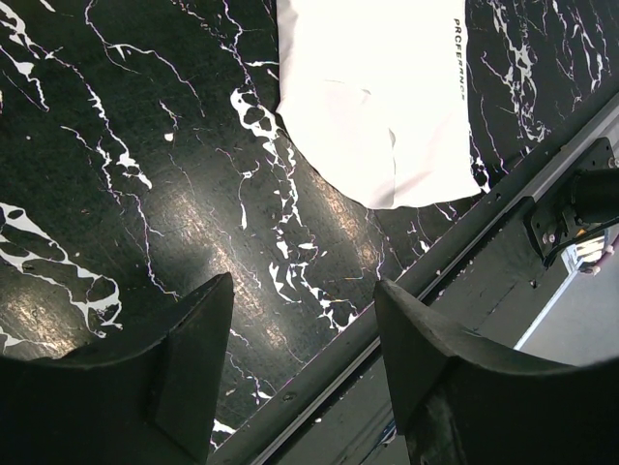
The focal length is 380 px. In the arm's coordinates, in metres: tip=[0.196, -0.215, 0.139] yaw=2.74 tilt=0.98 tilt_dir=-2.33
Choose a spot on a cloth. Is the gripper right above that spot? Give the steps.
Cloth: at (372, 108)
Going straight down, the gripper lands at: (220, 266)
Error right in the picture: about 0.125 m
Error up in the picture: about 0.132 m
Picture right, in the arm's axes = (cos(yaw), sin(yaw)) = (cos(2.74), sin(2.74)) = (-0.920, 0.391)
Picture up, in the arm's axes = (-sin(yaw), cos(yaw)) = (-0.391, -0.920)
Move = error right * picture right + error up * picture up = 0.125 * (-0.920, 0.391) + 0.132 * (-0.391, -0.920) = (-0.167, -0.073) m
Goal = tip + move = (0.196, -0.215) + (-0.167, -0.073) = (0.029, -0.288) m
Distance to move = sqrt((-0.167)^2 + (-0.073)^2) = 0.182 m
Lined up (within 0.02 m)? 0.182 >= 0.02, so no
